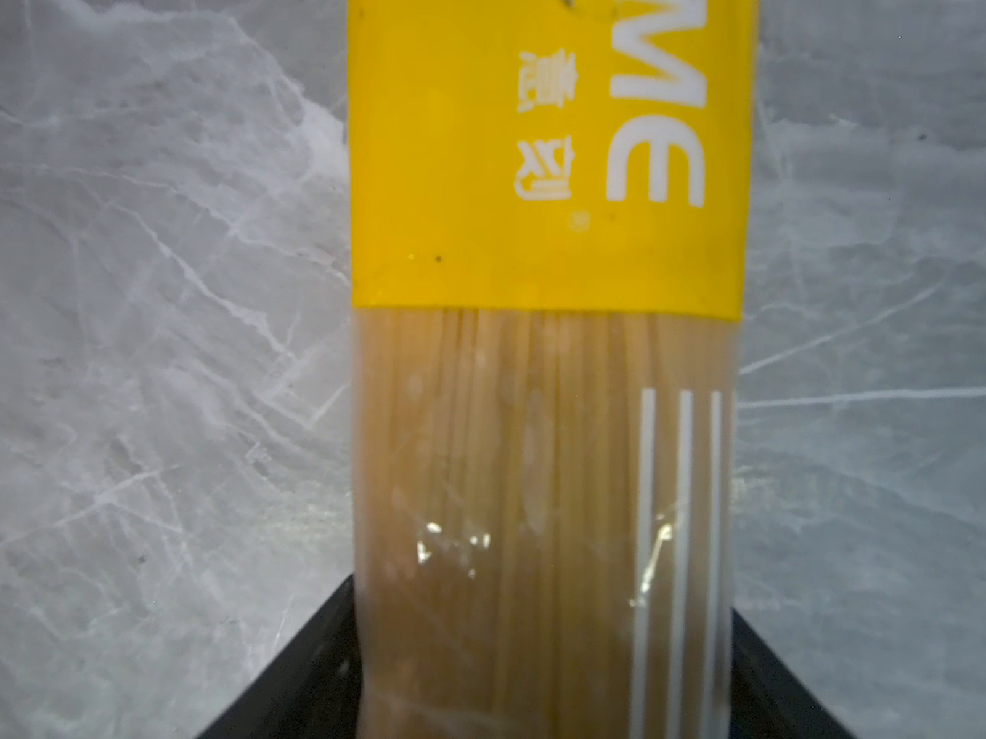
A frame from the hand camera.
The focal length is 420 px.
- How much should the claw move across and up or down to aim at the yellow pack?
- 0.4 cm to the right; 8.9 cm up
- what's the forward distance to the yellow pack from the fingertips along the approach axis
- 1.2 cm
